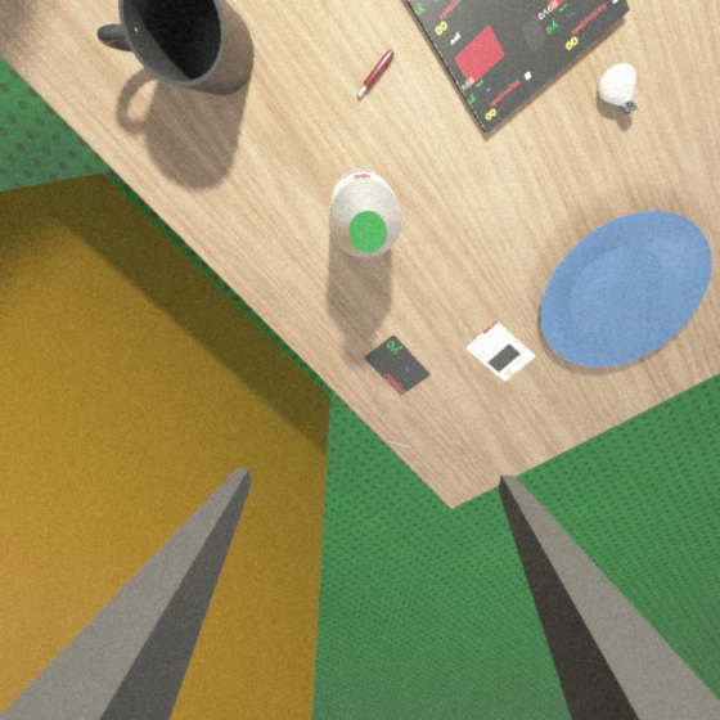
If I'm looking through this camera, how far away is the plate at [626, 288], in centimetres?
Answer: Maybe 50.9 centimetres.
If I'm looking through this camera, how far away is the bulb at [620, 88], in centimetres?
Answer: Maybe 37.8 centimetres.
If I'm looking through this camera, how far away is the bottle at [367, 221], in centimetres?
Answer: Maybe 30.7 centimetres.
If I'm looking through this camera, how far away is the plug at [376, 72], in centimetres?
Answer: Maybe 38.4 centimetres.
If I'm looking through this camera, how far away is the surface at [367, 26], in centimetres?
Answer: Maybe 37.3 centimetres.
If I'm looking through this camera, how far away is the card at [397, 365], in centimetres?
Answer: Maybe 56.0 centimetres.
